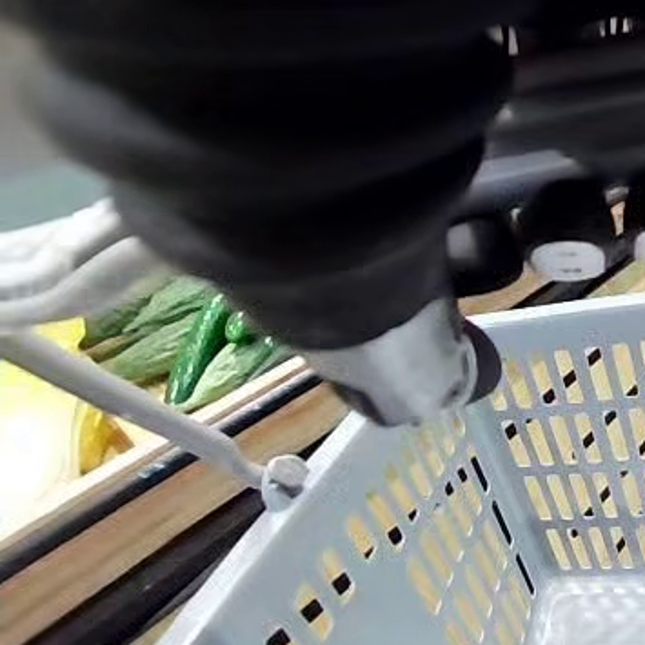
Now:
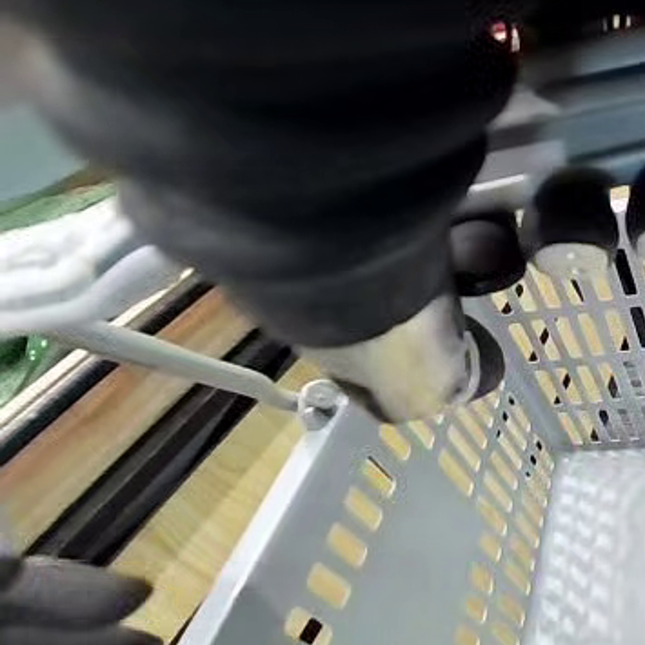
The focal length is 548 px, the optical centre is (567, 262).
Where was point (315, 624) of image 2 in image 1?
out of view
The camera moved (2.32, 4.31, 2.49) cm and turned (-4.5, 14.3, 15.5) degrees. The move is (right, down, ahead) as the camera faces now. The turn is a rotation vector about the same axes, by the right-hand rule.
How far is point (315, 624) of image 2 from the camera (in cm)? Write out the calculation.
Same point in image 1: out of view, so can't triangulate
Estimated depth ≈ 19.3 cm
